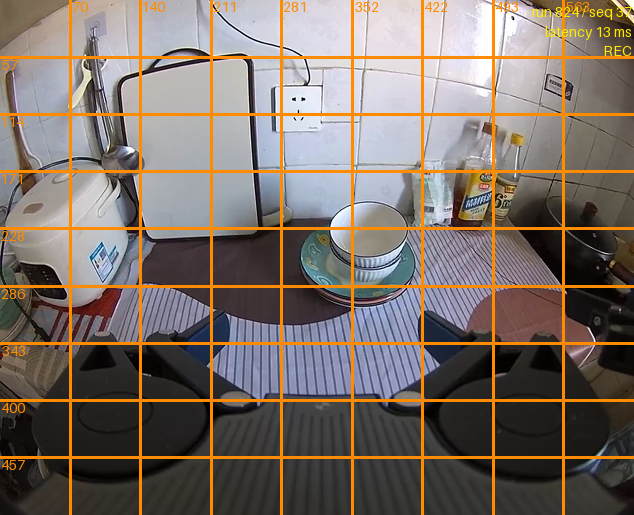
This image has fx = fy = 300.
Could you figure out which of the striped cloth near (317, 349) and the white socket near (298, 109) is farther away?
white socket

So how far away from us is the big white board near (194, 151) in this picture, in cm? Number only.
51.0

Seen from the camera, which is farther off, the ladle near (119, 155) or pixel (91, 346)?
ladle near (119, 155)

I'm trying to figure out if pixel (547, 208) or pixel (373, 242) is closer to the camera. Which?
pixel (373, 242)

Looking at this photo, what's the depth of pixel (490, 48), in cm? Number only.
44.6

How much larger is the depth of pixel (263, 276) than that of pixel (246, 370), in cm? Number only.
14.5

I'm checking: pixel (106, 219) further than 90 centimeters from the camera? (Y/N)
N

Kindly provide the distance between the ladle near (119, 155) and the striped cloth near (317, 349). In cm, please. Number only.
50.1

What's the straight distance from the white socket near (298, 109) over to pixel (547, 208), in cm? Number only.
64.7

